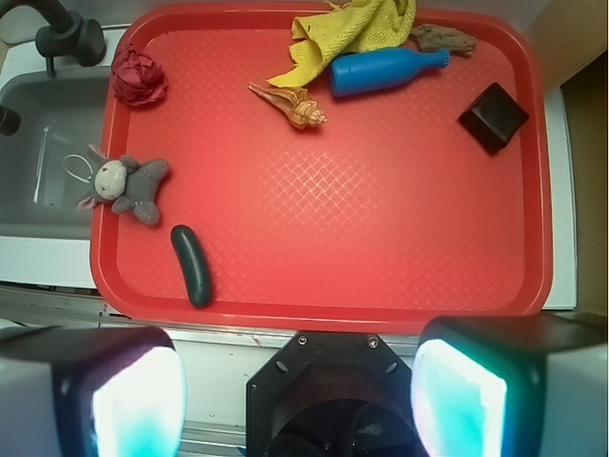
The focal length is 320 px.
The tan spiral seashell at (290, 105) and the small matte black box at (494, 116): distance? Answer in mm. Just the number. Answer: 184
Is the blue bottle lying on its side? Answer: Yes, the blue bottle is lying on its side.
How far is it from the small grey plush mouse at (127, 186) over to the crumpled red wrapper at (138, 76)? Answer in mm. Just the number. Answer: 104
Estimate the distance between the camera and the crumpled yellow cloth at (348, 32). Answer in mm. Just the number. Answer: 268
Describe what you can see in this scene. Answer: A red tray holds a grey stuffed animal, a dark green cucumber-like object, a crumpled dark red item, a spiral shell, a blue bottle, a yellow cloth, a piece of driftwood and a dark block. Part of a grey sink with a black tap shows on the left. Parts of the gripper, with bright glowing lights, are at the bottom.
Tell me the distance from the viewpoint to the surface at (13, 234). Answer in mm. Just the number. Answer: 319
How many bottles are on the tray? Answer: There is one bottle on the tray.
